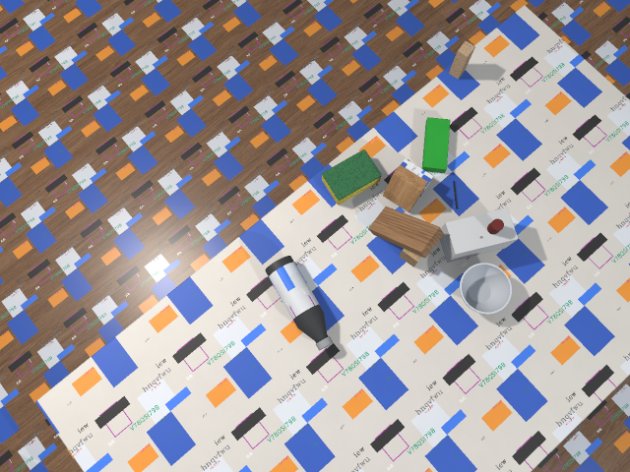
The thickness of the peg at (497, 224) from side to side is 22 mm.
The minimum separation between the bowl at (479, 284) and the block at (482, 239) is 23 mm.
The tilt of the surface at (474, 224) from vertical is 90°.
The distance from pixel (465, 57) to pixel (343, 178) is 345 mm.
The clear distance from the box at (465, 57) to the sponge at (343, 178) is 264 mm.
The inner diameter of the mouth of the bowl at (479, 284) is 89 mm.
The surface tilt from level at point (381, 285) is 0°.
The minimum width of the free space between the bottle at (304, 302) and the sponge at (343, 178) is 144 mm.
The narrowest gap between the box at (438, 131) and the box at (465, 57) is 107 mm.
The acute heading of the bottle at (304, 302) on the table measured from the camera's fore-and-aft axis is 26°.
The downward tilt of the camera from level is 76°.
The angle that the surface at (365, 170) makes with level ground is 0°.
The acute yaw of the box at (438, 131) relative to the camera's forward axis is 12°.
